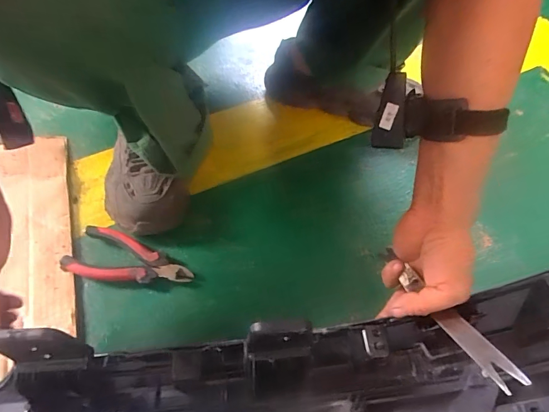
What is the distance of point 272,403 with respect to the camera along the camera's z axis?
0.360 m

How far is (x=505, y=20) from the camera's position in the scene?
0.287m

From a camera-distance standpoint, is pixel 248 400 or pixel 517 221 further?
pixel 517 221

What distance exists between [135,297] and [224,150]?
0.240 m

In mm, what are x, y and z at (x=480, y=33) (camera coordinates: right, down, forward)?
(160, -134, 296)

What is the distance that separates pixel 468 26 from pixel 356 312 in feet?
1.028

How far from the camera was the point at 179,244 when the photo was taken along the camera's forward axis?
48.6 centimetres

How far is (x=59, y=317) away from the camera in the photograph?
1.427ft

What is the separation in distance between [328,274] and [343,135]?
0.764 feet

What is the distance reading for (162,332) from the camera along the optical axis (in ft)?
1.390

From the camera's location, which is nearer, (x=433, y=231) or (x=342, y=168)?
(x=433, y=231)

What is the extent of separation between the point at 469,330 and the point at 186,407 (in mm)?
271

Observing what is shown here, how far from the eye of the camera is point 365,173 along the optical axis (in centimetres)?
56.6

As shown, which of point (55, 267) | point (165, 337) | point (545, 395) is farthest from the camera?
point (55, 267)

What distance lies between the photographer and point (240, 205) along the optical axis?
0.537 metres

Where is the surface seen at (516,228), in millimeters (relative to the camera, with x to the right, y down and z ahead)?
(320, 30, 504)

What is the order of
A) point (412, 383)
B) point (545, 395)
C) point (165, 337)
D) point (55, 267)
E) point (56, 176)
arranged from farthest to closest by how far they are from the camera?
point (56, 176) → point (55, 267) → point (165, 337) → point (412, 383) → point (545, 395)

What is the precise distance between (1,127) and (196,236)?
24.1 centimetres

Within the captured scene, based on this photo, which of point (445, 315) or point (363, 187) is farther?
point (363, 187)

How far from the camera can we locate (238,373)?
38.3cm

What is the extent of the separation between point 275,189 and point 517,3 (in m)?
0.353

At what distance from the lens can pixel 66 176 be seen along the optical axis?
1.801 feet

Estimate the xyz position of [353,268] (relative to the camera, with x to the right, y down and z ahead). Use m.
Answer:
(0.101, 0.080, 0.489)
